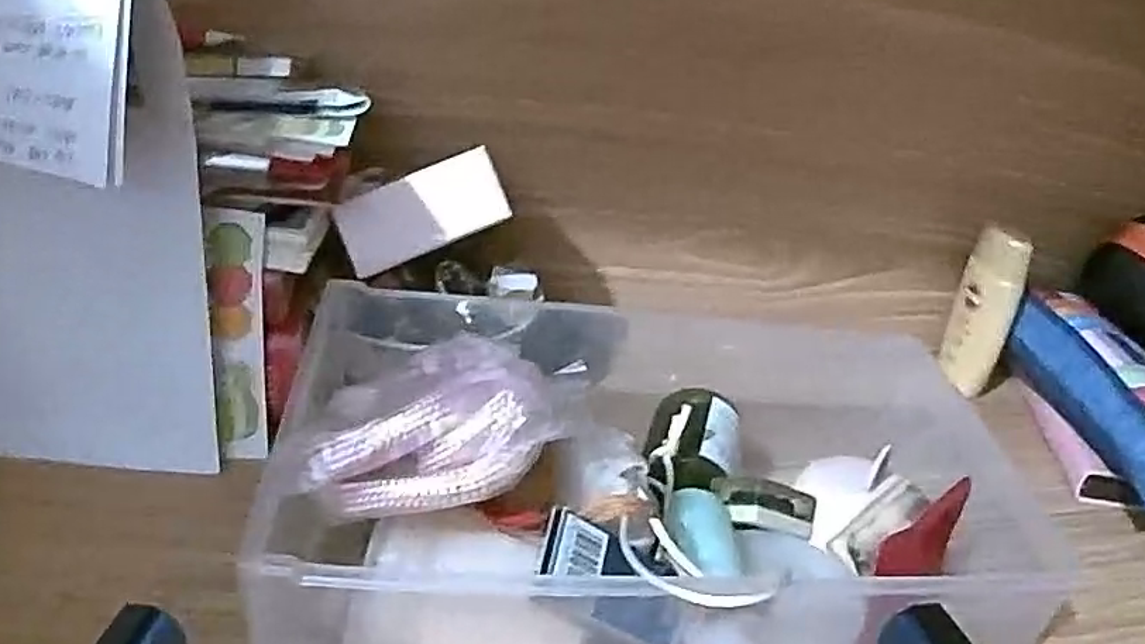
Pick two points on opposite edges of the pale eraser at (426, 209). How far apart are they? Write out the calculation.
Actual size ≈ 7.1 cm
Opposite edges: (345, 243), (499, 180)
Apparent size = √((499 − 345)² + (243 − 180)²) = 166 px
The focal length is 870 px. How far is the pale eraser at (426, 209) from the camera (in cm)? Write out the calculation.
Depth = focal length × actual size ÷ apparent size = 870 × 7.1 ÷ 166 = 37.2 cm
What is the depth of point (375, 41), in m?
0.392
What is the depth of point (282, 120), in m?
0.319
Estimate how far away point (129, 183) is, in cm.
28.4
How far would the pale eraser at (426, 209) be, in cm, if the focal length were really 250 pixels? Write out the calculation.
Depth = focal length × actual size ÷ apparent size = 250 × 7.1 ÷ 166 = 10.7 cm
